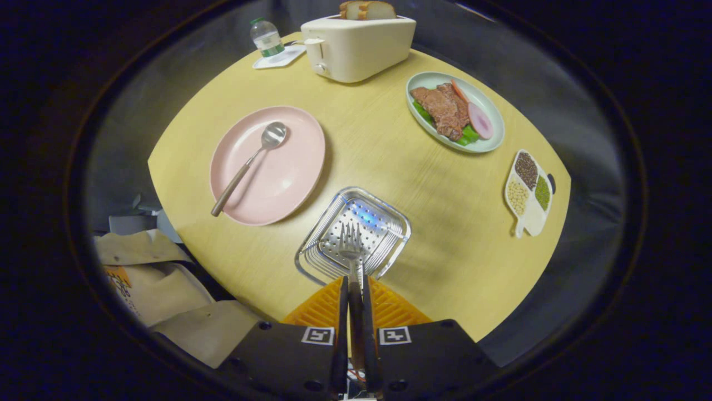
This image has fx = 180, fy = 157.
From the viewpoint of this photo, the desk near column 384, row 145 is 26.4 centimeters away.
Relative to the camera, the plate near column 289, row 172 sits at a depth of 25.7 centimeters.
The holder near column 389, row 214 has a depth from the camera of 25.1 centimeters.
Pixel column 449, row 271 sits 25.4 centimeters from the camera.
A string stretched from pixel column 260, row 262 to the desk near column 384, row 145 would measure 29.9 centimeters.
From the lens, pixel column 342, row 88 is about 26.8 centimeters away.
